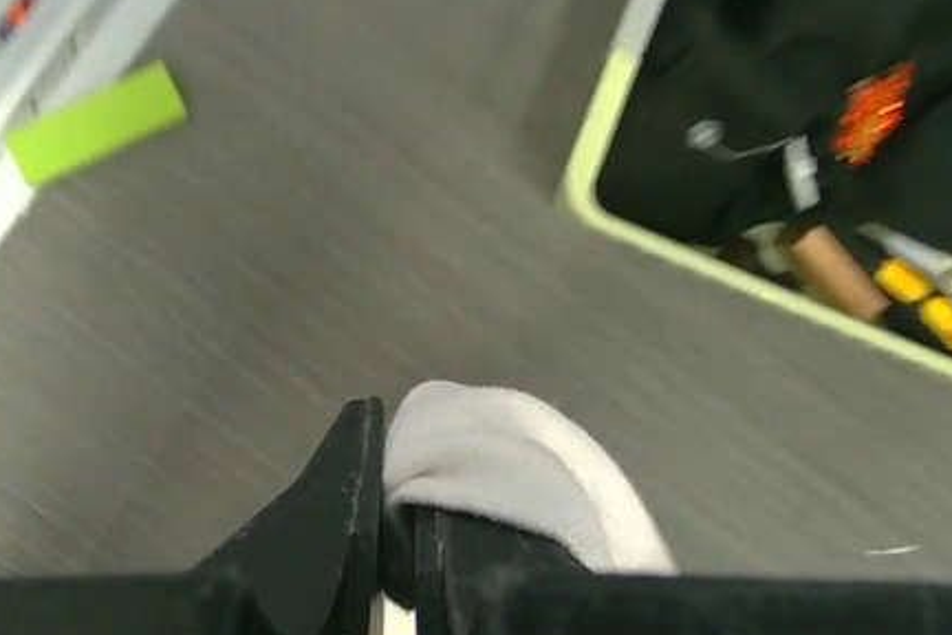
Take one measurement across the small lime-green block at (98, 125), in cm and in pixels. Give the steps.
Physical size ~ 7.3 cm
Opposite edges: (19, 163), (174, 89)
Apparent size = sqrt((174 - 19)**2 + (163 - 89)**2) = 172 px
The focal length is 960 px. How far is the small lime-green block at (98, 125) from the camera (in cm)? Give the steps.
Depth = focal length * physical size / apparent size = 960 * 7.3 / 172 = 40.7 cm
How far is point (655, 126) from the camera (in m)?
0.393
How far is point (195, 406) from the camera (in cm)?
42.9
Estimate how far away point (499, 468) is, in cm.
11.0
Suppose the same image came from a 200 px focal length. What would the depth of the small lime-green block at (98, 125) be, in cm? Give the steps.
Depth = focal length * physical size / apparent size = 200 * 7.3 / 172 = 8.5 cm
